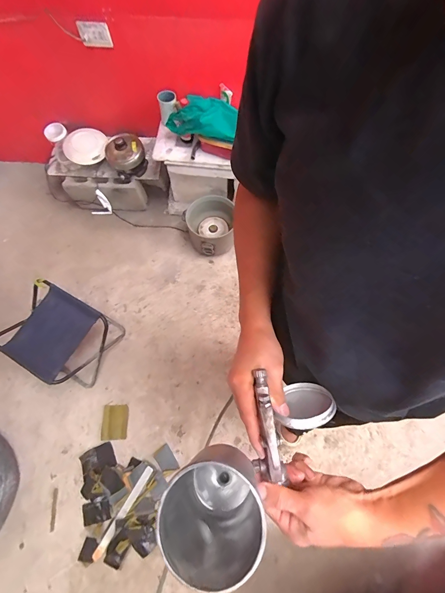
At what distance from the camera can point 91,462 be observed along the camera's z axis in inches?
44.58

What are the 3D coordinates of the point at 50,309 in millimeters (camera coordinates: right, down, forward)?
(-671, 50, 1073)

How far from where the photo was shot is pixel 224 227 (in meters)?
1.41

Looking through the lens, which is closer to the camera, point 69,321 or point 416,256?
point 416,256

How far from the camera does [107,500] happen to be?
1075mm

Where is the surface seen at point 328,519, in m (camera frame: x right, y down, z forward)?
(0.107, 0.225, 0.278)

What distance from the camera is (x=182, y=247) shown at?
1.53 metres

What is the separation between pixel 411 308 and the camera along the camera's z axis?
19.4cm

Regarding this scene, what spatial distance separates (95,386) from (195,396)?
0.45 metres

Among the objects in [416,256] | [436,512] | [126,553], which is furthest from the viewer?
[126,553]

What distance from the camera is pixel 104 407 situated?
1.22m

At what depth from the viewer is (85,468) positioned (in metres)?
1.13

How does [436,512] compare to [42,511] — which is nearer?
[436,512]

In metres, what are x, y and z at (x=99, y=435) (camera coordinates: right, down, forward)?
(-0.527, 0.595, 1.177)

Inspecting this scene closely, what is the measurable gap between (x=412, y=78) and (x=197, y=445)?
1287 millimetres

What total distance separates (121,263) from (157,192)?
0.47m

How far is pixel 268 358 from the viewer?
0.35 m

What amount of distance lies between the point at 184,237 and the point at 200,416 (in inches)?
36.28

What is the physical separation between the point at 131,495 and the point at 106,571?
0.835 ft

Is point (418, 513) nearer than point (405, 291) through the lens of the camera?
No

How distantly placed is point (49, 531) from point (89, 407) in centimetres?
44.7

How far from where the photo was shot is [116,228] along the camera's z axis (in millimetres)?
1568

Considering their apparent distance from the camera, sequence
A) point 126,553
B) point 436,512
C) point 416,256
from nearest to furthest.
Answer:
point 416,256 < point 436,512 < point 126,553
